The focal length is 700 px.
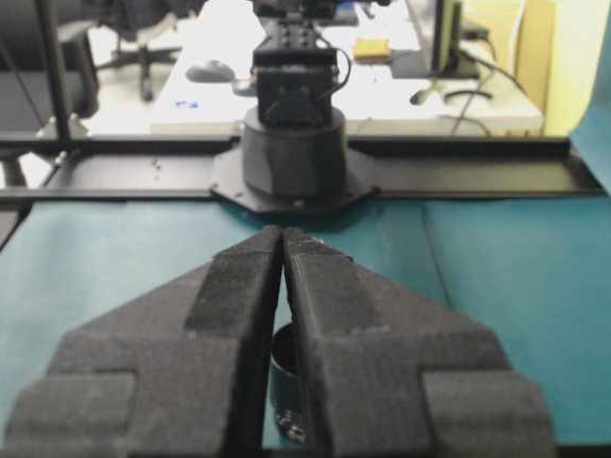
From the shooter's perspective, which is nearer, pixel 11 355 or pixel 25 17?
pixel 11 355

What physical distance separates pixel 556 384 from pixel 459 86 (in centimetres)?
73.1

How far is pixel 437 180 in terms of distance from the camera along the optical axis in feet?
2.606

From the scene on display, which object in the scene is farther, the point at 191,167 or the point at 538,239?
the point at 191,167

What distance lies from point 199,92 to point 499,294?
688mm

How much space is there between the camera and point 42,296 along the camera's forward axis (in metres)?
0.604

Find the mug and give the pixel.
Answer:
(286, 382)

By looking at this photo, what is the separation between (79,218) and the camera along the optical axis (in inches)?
28.37

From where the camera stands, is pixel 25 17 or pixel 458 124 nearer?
pixel 458 124

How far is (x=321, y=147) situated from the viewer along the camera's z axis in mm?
658

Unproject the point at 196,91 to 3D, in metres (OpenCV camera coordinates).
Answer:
(-0.178, -0.225, 1.136)

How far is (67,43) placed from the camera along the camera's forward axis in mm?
1444

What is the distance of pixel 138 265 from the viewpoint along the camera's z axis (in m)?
0.646

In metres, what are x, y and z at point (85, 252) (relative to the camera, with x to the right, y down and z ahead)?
(-0.211, 0.022, 0.666)

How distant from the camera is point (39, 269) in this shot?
641mm

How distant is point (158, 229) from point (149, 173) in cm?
13.9

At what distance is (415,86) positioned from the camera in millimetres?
1146

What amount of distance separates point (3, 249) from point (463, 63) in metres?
0.857
